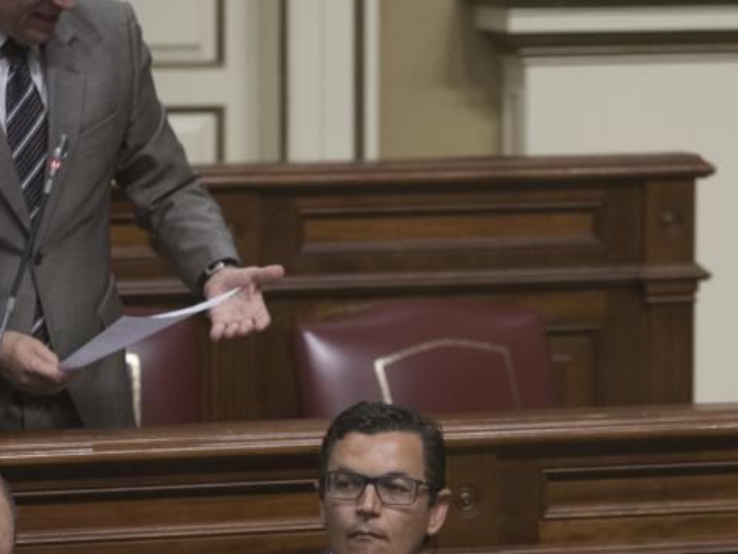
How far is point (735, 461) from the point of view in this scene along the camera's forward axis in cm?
681

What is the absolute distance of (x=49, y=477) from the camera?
625 cm

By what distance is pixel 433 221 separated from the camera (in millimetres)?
9398

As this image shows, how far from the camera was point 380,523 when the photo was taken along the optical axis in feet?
19.5

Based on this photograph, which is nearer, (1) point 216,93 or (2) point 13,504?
(2) point 13,504

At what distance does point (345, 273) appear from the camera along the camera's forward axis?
9.28 meters

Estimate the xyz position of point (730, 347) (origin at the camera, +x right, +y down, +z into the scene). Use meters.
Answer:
(0.91, 0.18, 11.54)

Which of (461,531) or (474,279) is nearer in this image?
(461,531)

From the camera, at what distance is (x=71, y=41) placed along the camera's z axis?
649cm

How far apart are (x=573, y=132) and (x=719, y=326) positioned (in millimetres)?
631

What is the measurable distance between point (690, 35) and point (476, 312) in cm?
280

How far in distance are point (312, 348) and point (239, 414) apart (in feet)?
2.44

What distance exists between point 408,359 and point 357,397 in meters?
0.16

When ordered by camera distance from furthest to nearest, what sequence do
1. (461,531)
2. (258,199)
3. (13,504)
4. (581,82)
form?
(581,82)
(258,199)
(461,531)
(13,504)

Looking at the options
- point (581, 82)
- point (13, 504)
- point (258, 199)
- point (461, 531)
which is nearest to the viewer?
point (13, 504)

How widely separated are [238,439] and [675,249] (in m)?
3.30

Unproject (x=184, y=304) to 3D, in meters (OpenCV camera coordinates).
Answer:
(-0.36, 0.05, 9.02)

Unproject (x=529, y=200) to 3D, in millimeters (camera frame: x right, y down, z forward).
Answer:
(330, -157, 9450)

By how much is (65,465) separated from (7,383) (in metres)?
0.29

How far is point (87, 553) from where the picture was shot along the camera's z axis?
6318 millimetres

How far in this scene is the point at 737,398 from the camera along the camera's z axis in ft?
37.9

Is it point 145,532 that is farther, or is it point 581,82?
point 581,82

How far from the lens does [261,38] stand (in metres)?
11.5
